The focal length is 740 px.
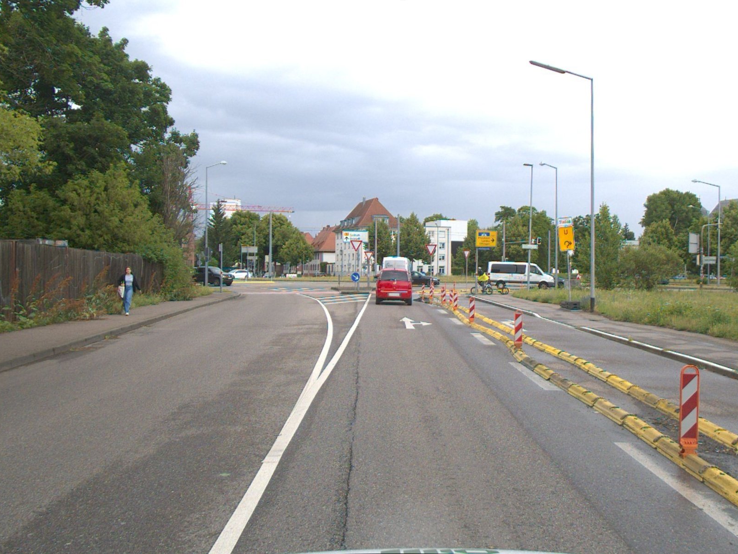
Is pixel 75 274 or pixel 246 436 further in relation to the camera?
pixel 75 274

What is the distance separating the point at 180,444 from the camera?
6731mm

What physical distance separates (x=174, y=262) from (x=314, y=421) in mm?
31703

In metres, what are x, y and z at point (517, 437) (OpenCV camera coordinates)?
(1.39, 1.43, 6.91)

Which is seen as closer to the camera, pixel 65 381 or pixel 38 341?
pixel 65 381

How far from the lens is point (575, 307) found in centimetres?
2841

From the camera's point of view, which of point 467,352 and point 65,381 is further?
point 467,352

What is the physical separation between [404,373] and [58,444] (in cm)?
526

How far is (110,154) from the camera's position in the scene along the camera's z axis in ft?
134

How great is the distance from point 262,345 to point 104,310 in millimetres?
8907

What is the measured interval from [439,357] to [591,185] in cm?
1643

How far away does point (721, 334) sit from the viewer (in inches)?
666

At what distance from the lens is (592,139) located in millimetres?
27334

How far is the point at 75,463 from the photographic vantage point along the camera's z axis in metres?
6.23

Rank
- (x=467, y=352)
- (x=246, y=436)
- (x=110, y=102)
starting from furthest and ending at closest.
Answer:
(x=110, y=102) > (x=467, y=352) > (x=246, y=436)

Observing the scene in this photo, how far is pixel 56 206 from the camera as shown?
123ft

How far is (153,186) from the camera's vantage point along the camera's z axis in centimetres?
4350

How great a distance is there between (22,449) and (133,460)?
1181 millimetres

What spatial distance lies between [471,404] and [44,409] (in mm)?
4861

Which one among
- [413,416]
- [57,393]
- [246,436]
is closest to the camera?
[246,436]

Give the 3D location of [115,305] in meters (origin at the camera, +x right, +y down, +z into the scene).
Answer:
(-8.52, 0.91, 25.47)

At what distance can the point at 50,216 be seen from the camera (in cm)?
3823

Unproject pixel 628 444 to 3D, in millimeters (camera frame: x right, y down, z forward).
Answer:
(2331, 1434, 6607)
